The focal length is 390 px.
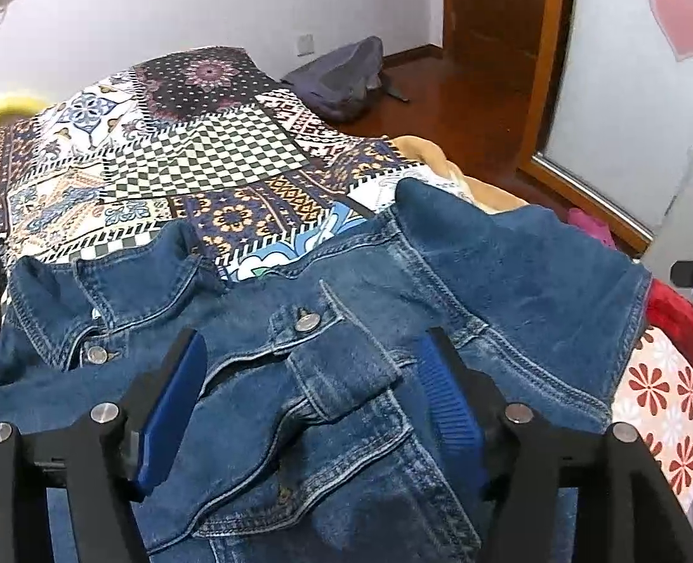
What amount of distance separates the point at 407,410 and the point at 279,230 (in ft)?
0.82

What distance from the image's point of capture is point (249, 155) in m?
0.49

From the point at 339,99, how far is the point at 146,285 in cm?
125.3

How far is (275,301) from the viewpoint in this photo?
0.29 m

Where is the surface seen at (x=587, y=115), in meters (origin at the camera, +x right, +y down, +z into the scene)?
(0.719, -0.456, 0.907)

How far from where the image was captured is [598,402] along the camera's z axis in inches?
6.36

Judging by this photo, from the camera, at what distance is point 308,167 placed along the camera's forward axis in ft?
1.58

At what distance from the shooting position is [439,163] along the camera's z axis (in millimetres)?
390

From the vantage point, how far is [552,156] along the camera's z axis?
1094 mm

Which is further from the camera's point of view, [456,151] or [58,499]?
[456,151]

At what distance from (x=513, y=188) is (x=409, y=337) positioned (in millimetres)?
1150

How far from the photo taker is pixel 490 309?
0.21 m

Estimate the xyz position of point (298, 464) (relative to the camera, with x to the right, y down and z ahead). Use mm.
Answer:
(-22, 91, 176)

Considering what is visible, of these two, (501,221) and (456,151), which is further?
(456,151)

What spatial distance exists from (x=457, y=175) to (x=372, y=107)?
4.251ft

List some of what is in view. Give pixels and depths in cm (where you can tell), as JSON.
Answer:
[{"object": "grey bag", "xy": [344, 75], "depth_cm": 134.6}, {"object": "patchwork quilt", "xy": [185, 152], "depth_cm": 47.5}, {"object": "blue denim jacket", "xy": [376, 323]}]

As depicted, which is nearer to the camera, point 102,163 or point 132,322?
point 132,322

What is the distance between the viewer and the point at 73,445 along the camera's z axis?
0.06 meters
